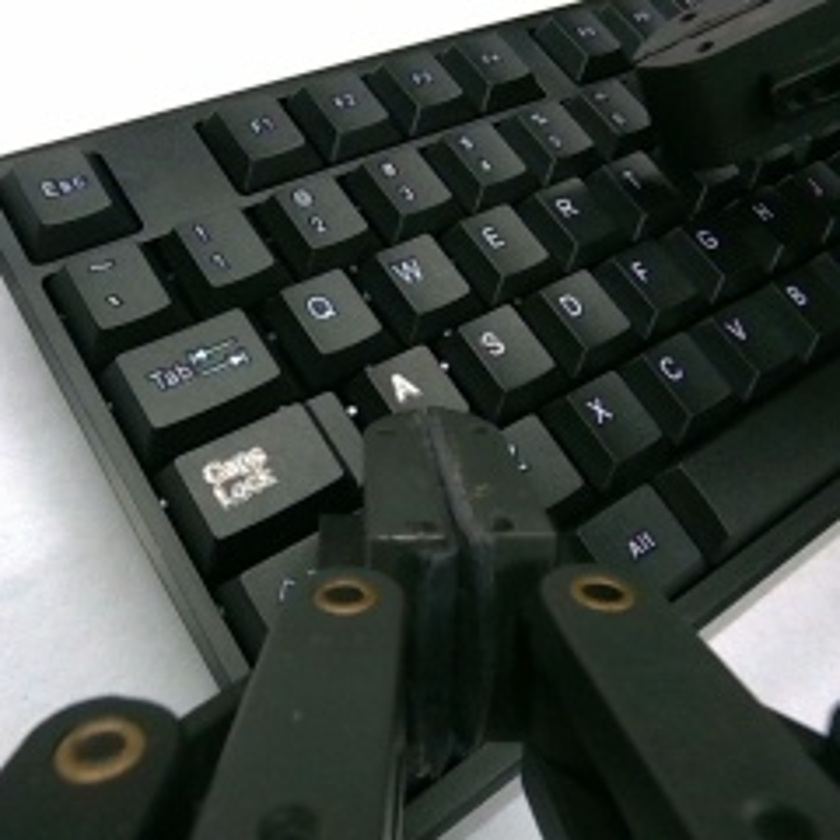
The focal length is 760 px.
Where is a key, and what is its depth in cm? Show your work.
Location: (197, 383)
Edges: (116, 419), (265, 351)
Size in the image = √((265 − 116)² + (419 − 351)²) = 164 px
Real size ≈ 2.5 cm
Distance = focal length × real size / size in the image = 760 × 2.5 / 164 = 11.6 cm
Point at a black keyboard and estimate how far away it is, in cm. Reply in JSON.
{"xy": [407, 232], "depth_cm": 14.0}
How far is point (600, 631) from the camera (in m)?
0.062
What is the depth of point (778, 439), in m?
0.135
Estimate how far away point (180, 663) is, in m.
0.116
